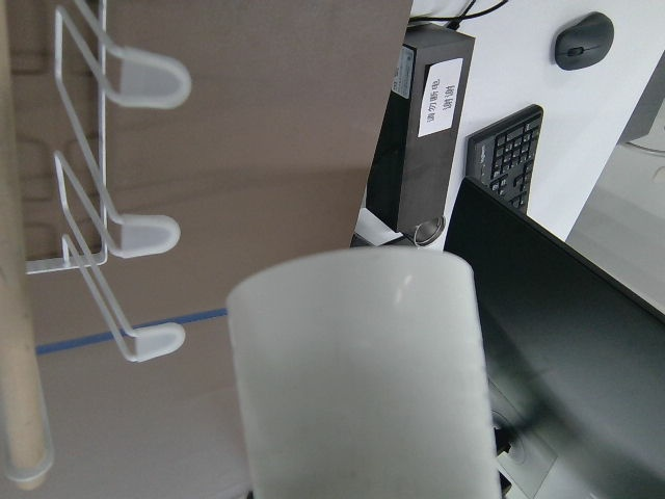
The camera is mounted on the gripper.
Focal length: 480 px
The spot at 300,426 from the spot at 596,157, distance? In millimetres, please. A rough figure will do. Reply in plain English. Somewhere around 976 millimetres.
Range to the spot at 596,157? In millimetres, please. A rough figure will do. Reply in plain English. 920 millimetres or so.
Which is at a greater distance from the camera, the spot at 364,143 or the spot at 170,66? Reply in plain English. The spot at 364,143 is the farther one.
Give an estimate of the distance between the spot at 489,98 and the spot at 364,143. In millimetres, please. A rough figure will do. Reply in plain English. Straight line: 306 millimetres.
